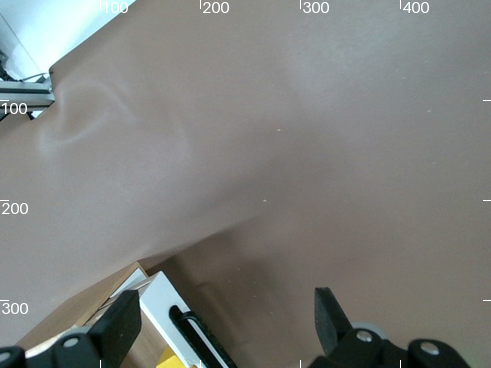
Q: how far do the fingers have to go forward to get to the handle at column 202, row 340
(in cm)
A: 30.4 centimetres.
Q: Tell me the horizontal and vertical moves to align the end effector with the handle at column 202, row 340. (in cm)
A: 6.2 centimetres left / 23.7 centimetres down.
